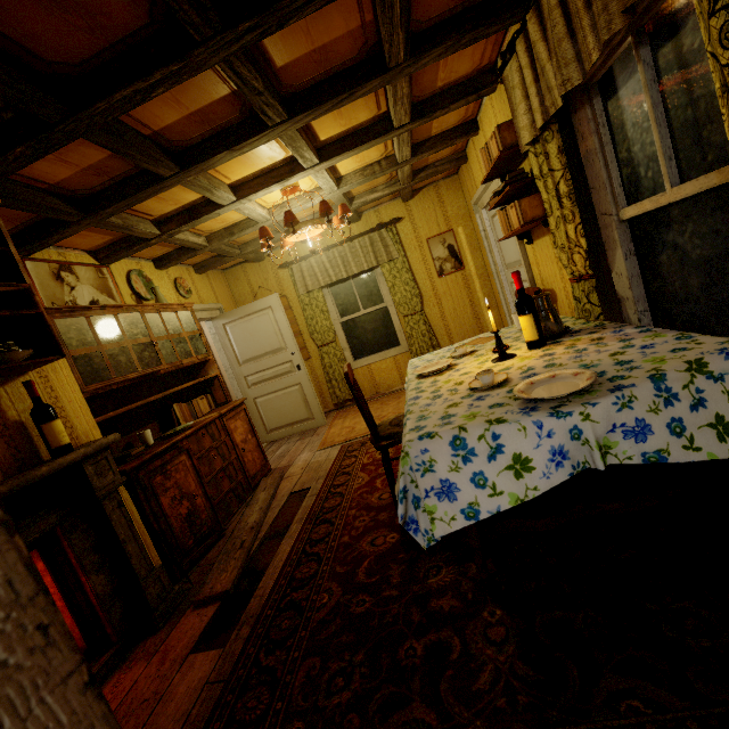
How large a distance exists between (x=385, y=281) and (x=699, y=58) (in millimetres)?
4623

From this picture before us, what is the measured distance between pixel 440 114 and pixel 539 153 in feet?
4.13

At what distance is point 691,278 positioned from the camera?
172cm

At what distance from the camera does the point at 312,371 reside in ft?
20.8

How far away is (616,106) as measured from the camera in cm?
183

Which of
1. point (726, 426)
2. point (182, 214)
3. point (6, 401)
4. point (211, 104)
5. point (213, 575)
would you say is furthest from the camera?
point (182, 214)

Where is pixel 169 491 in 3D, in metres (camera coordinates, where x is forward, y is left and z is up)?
(2.86, 1.53, -1.00)

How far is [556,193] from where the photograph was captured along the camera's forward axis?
2.23 meters

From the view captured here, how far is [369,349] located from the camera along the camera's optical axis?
20.4 feet

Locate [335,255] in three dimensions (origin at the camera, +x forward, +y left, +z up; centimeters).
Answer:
(576, 46, 172)

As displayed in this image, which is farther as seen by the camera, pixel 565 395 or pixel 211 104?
pixel 211 104

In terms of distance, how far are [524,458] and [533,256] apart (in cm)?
280

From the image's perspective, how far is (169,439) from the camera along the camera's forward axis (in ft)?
10.6

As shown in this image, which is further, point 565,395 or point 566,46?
point 566,46

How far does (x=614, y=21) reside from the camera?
1308mm

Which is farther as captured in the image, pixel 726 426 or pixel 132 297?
pixel 132 297

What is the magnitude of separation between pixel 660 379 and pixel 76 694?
5.26 feet

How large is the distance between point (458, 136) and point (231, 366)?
4257mm

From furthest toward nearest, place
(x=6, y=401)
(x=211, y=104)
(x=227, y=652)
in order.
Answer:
(x=211, y=104)
(x=6, y=401)
(x=227, y=652)

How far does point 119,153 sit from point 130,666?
2.98m

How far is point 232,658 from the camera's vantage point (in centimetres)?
185

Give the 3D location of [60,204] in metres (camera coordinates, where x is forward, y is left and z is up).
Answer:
(2.57, 2.14, 1.13)

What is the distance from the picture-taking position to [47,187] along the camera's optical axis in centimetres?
246
